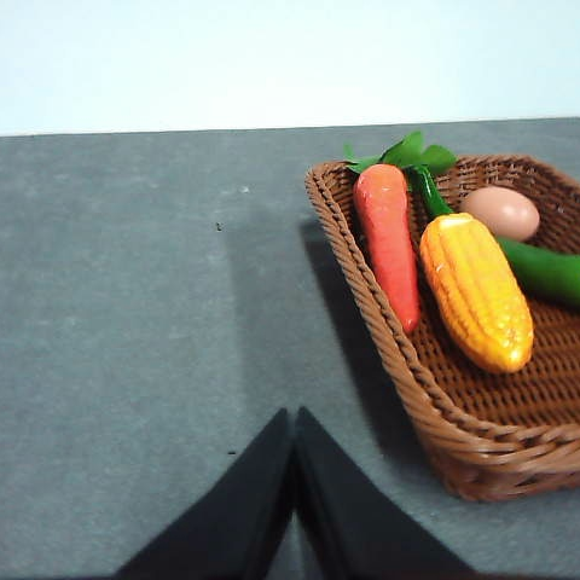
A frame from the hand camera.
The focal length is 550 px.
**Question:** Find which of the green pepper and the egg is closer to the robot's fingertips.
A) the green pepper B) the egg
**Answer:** A) the green pepper

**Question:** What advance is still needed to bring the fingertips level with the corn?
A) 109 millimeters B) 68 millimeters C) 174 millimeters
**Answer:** C) 174 millimeters

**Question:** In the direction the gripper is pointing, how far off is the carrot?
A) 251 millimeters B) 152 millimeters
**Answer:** A) 251 millimeters

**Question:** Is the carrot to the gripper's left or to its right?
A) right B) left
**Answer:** A) right

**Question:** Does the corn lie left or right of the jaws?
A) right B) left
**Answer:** A) right

